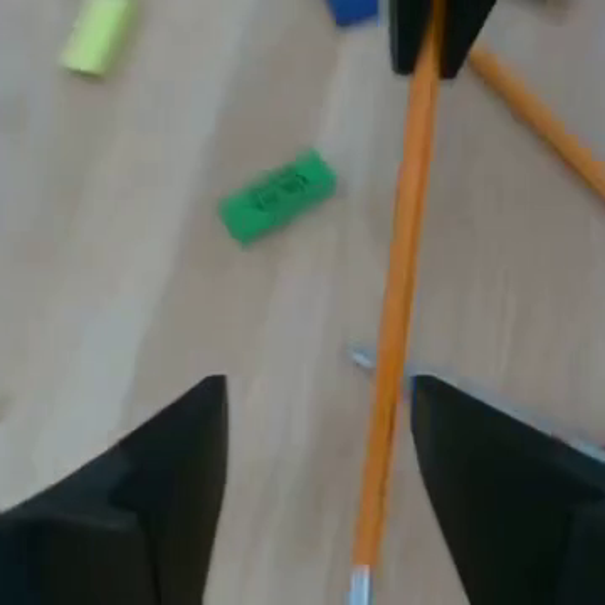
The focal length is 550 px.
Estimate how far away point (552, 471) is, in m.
0.066
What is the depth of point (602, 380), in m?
0.197
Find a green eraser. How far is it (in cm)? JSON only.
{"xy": [259, 209], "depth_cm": 22.5}
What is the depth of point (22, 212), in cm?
24.7
